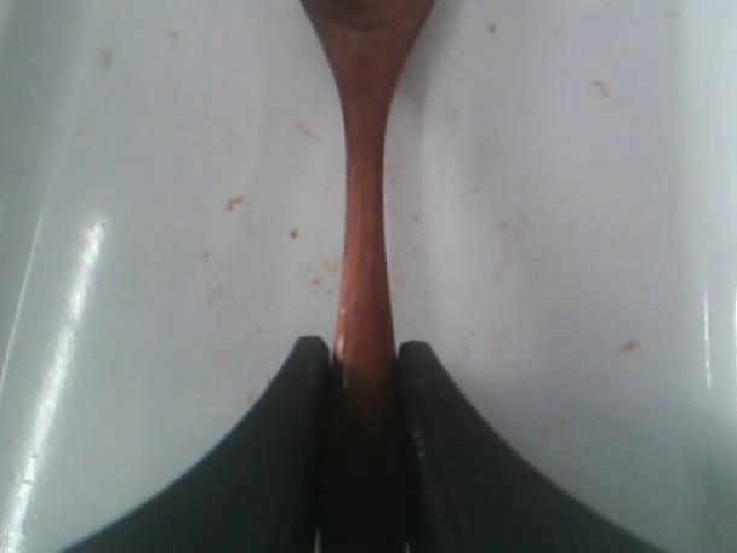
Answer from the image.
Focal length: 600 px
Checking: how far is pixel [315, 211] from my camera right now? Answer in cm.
15 centimeters from the camera.
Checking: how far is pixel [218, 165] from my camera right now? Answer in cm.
15 centimeters from the camera.
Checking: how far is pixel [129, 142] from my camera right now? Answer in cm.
15 centimeters from the camera.
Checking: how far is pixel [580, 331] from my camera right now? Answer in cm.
14 centimeters from the camera.
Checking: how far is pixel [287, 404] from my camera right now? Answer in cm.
9 centimeters from the camera.
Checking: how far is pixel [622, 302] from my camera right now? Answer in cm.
15 centimeters from the camera.
